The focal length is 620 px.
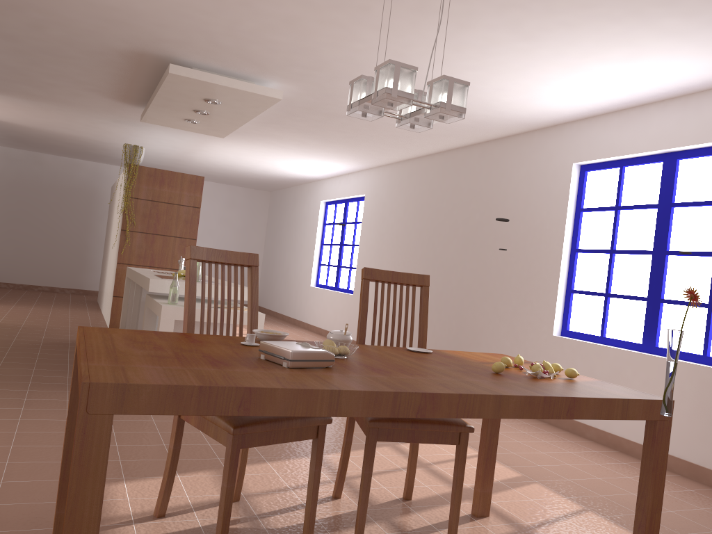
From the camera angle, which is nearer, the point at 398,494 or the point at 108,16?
the point at 398,494

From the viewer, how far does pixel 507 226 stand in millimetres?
5768

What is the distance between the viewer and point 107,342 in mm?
1824

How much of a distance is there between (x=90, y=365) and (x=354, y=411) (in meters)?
0.64

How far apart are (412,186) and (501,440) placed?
3919mm

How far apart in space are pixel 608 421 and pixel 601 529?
1820 mm

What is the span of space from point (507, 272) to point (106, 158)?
7982 millimetres

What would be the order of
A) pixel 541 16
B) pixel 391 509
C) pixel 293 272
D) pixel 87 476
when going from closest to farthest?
pixel 87 476 < pixel 391 509 < pixel 541 16 < pixel 293 272

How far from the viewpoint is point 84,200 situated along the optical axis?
37.7 ft

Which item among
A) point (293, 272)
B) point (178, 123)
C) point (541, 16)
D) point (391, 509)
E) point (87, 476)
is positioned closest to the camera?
point (87, 476)

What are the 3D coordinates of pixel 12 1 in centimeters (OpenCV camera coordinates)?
(-221, -171, 397)

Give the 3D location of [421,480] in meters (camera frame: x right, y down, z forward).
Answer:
(0.34, 1.11, 3.19)

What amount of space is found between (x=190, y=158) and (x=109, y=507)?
25.9 feet

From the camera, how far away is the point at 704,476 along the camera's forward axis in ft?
12.4

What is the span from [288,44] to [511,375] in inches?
115

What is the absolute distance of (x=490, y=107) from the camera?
16.5 ft

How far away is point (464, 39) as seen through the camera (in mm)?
3711

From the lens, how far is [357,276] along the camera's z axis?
8.65m

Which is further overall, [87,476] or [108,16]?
[108,16]

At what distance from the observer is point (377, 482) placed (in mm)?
3092

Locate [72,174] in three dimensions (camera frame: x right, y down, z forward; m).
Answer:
(-5.24, -1.70, 11.40)

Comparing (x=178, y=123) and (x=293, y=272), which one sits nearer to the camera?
(x=178, y=123)

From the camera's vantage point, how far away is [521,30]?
3.48 m
